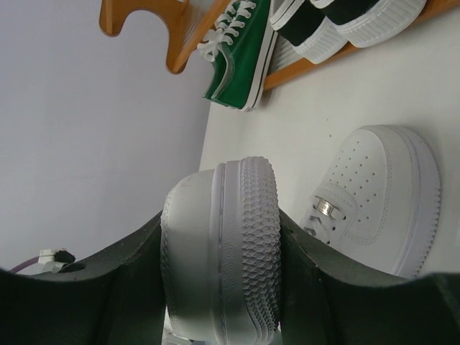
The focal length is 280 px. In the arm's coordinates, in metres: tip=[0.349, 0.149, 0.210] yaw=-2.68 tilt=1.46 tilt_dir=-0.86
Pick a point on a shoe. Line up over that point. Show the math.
Shoe: at (374, 210)
Spot straight below the gripper: (443, 241)
Offset right in the picture ≈ -0.017 m
Offset up in the picture ≈ 0.025 m
Picture right, in the arm's axes = (cos(yaw), sin(yaw)) = (cos(-2.68), sin(-2.68)) = (-0.895, -0.445)
Picture up, in the arm's axes = (-sin(yaw), cos(yaw)) = (0.445, -0.895)
Move = offset right × picture right + offset up × picture up = -0.017 × (-0.895, -0.445) + 0.025 × (0.445, -0.895) = (0.026, -0.015) m
Goal = tip + move = (0.349, 0.149) + (0.026, -0.015) = (0.375, 0.134) m
Length of the move = √(0.026² + (-0.015)²) = 0.030 m
Lined up already (within 0.02 m)? 0.030 ≥ 0.02, so no
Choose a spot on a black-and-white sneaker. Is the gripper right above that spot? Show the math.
Black-and-white sneaker: at (297, 21)
Spot straight below the gripper: (443, 241)
Offset right in the picture ≈ -0.022 m
Offset up in the picture ≈ 0.230 m
Picture right, in the arm's axes = (cos(yaw), sin(yaw)) = (cos(-2.68), sin(-2.68)) = (-0.895, -0.445)
Picture up, in the arm's axes = (-sin(yaw), cos(yaw)) = (0.445, -0.895)
Move = offset right × picture right + offset up × picture up = -0.022 × (-0.895, -0.445) + 0.230 × (0.445, -0.895) = (0.122, -0.196) m
Goal = tip + move = (0.349, 0.149) + (0.122, -0.196) = (0.471, -0.047) m
Length of the move = √(0.122² + (-0.196)²) = 0.231 m
Lined up (within 0.02 m)? 0.231 ≥ 0.02, so no
